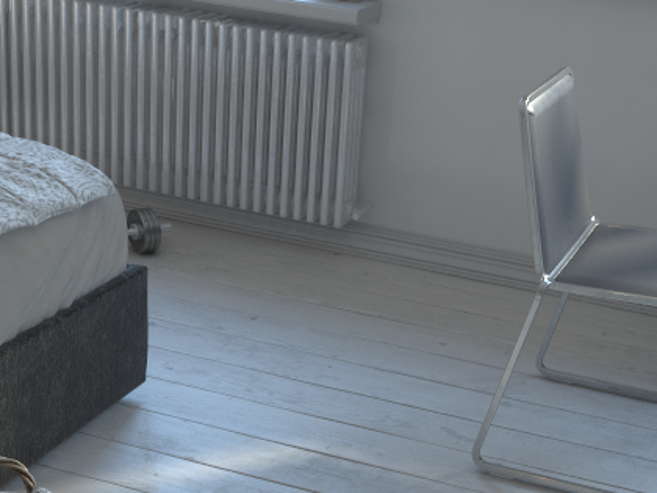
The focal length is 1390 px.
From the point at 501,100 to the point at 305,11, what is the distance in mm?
598

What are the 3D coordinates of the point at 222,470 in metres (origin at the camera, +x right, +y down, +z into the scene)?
(-0.22, 0.46, 2.88)

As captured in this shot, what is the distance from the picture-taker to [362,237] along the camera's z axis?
4175 mm

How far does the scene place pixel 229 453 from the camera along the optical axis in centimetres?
295

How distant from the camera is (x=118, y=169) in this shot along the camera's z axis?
14.1 ft

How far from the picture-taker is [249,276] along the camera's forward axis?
13.0 feet

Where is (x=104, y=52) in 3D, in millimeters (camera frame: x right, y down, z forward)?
(-661, -572, 4199)

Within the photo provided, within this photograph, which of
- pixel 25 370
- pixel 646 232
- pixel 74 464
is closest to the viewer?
pixel 25 370

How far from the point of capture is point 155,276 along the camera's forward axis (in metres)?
3.91

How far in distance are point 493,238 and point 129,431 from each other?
1.43 m

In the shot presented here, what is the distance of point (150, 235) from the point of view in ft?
13.2

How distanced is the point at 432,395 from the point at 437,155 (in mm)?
976

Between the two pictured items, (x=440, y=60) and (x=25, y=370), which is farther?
(x=440, y=60)

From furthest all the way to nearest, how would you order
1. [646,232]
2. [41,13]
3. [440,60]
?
[41,13] → [440,60] → [646,232]

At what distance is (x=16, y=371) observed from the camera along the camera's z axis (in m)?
2.67

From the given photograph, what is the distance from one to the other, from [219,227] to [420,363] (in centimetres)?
110

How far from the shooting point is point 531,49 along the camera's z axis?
3.84 meters

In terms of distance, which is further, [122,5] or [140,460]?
[122,5]

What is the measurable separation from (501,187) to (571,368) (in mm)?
708

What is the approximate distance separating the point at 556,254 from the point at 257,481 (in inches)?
30.6

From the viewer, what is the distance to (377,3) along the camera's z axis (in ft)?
12.9

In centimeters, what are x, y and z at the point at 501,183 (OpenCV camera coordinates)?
(50, -18, 398)

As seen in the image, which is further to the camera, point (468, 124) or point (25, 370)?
point (468, 124)
